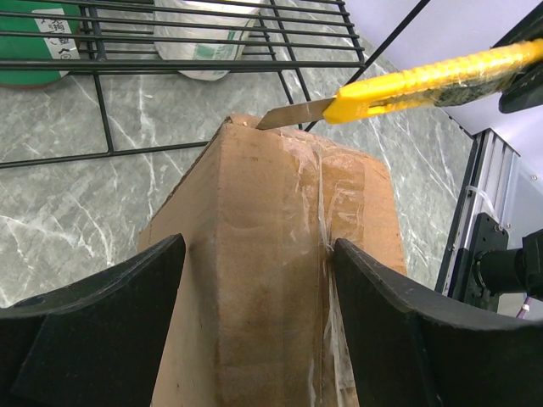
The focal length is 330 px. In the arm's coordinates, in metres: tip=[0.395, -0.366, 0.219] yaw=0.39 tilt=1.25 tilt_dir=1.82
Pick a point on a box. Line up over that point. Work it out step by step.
Box: pixel (260, 208)
Going straight down, the gripper lands at: (257, 245)
Error right in the picture ≈ -0.007 m
Error up in the picture ≈ 0.010 m
Picture right, in the arm's axes = (cos(yaw), sin(yaw)) = (cos(0.39), sin(0.39)) = (0.925, 0.380)
Picture up, in the arm's axes = (-sin(yaw), cos(yaw)) = (-0.380, 0.925)
Move = error right × picture right + error up × picture up = -0.007 × (0.925, 0.380) + 0.010 × (-0.380, 0.925) = (-0.010, 0.007) m
Goal = tip + move = (0.395, -0.366) + (-0.010, 0.007) = (0.385, -0.359) m
Length of the move = √((-0.010)² + 0.007²) = 0.012 m
Lined up to begin with (within 0.02 m)? 0.012 < 0.02, so yes
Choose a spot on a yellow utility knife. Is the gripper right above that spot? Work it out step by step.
Yellow utility knife: pixel (453, 82)
Going straight down, the gripper lands at: (257, 245)
Error right in the picture ≈ 0.047 m
Error up in the picture ≈ 0.052 m
Picture right, in the arm's axes = (cos(yaw), sin(yaw)) = (cos(0.39), sin(0.39)) = (0.925, 0.380)
Picture up, in the arm's axes = (-sin(yaw), cos(yaw)) = (-0.380, 0.925)
Move = error right × picture right + error up × picture up = 0.047 × (0.925, 0.380) + 0.052 × (-0.380, 0.925) = (0.024, 0.066) m
Goal = tip + move = (0.395, -0.366) + (0.024, 0.066) = (0.419, -0.300) m
Length of the move = √(0.024² + 0.066²) = 0.070 m
Lined up (within 0.02 m)? 0.070 ≥ 0.02, so no
